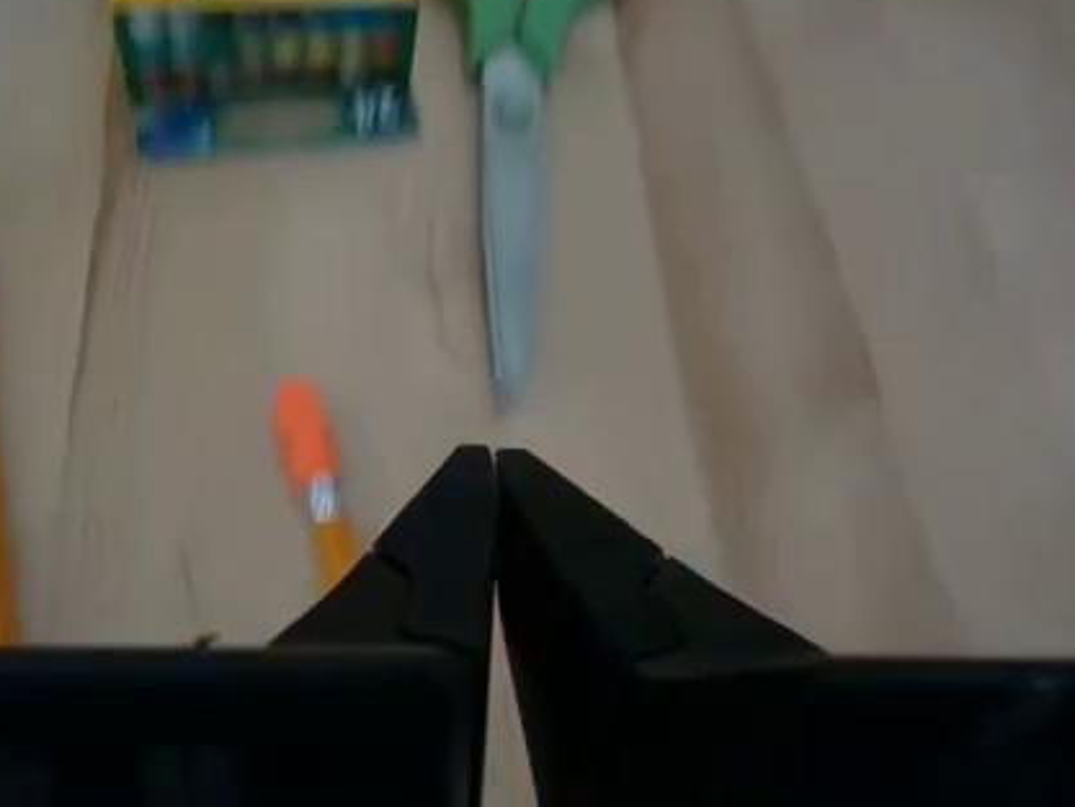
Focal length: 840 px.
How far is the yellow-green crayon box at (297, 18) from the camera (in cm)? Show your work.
True span ≈ 7.0 cm
Edges: (114, 18), (416, 18)
Span in pixels = 416 - 114 = 302 px
Depth = focal length × true span / span in pixels = 840 × 7.0 / 302 = 19.5 cm
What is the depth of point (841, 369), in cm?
20.2
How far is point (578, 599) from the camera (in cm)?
6.9
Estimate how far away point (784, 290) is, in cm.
21.1
